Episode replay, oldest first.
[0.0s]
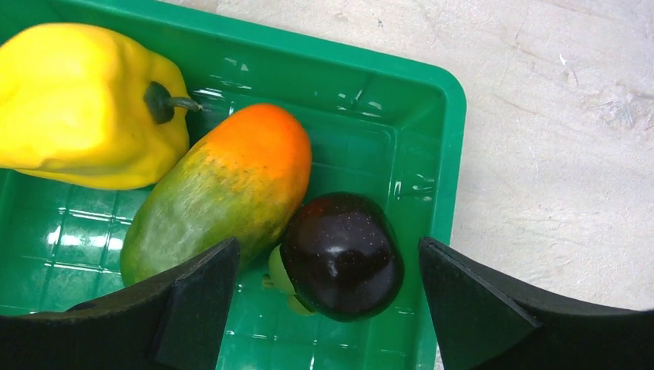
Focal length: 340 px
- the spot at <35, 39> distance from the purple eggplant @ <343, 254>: 151 mm
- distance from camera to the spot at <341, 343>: 203 mm
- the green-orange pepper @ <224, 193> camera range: 149 mm
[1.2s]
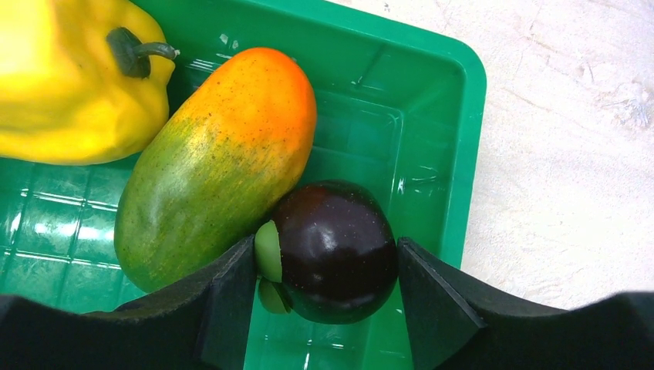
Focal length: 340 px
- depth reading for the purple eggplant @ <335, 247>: 127 mm
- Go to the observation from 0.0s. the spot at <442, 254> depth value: 120 mm
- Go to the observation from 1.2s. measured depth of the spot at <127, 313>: 65 mm
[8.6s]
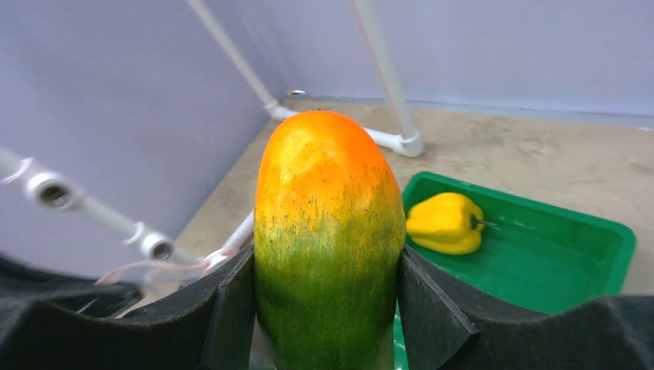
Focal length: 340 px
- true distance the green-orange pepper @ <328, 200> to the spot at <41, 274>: 275 mm
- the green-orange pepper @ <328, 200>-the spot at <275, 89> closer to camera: the green-orange pepper @ <328, 200>
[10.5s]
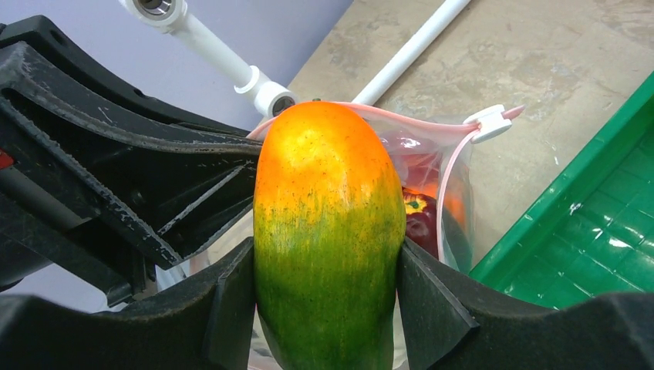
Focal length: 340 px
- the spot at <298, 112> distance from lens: 122 mm
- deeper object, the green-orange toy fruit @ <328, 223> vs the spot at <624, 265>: the spot at <624, 265>
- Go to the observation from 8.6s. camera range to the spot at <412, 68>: 619 mm
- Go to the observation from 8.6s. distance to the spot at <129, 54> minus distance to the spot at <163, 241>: 127 mm
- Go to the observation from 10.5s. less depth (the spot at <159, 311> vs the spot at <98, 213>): the spot at <159, 311>
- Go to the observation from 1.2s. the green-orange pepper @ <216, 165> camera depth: 127 mm
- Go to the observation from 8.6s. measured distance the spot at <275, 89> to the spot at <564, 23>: 615 mm
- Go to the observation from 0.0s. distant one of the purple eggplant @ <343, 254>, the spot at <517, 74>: the spot at <517, 74>
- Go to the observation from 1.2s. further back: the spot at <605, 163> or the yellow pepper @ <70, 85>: the spot at <605, 163>
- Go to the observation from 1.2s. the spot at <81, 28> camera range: 116 mm
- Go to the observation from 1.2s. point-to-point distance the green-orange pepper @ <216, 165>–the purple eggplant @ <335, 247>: 55 mm
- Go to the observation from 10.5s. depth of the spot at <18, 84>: 90 mm
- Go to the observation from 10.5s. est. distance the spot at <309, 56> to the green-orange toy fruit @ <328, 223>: 567 mm
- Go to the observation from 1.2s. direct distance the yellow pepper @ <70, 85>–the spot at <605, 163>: 309 mm
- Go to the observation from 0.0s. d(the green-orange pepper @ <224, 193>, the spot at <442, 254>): 95 mm
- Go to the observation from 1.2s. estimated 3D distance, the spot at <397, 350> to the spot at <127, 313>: 126 mm
